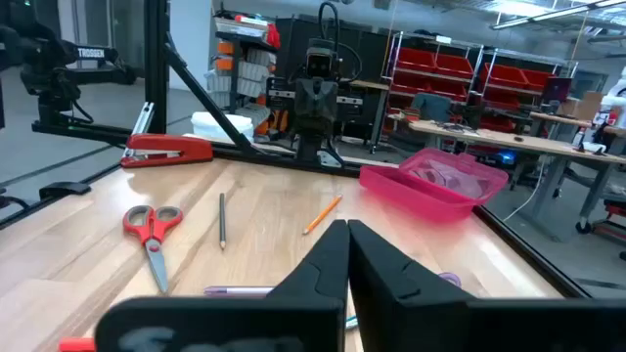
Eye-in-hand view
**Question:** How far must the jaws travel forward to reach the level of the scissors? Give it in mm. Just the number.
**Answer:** 286

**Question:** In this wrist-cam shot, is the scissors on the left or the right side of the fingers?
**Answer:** left

